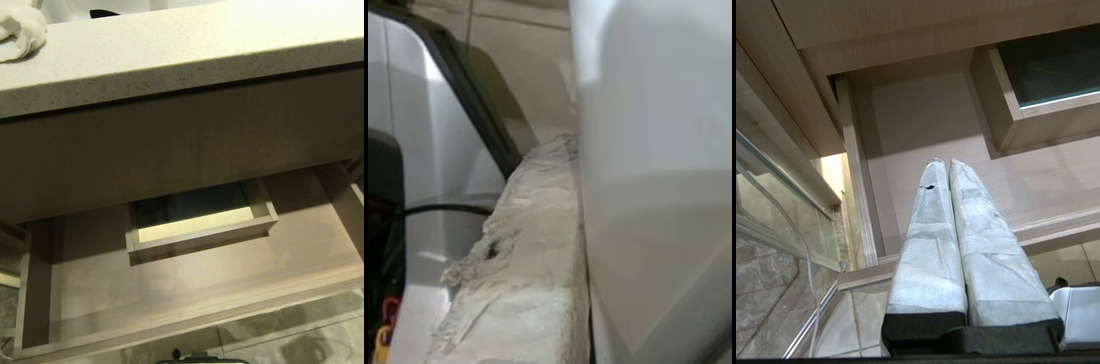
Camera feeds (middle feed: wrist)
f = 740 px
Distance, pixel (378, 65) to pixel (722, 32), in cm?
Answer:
53.5 cm.
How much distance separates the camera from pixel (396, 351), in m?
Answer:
0.640 m.
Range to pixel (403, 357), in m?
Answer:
0.640 m.
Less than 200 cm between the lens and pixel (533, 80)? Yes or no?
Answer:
Yes.
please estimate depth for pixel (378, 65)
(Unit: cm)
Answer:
60.3 cm.
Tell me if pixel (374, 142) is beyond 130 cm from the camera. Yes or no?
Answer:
No.
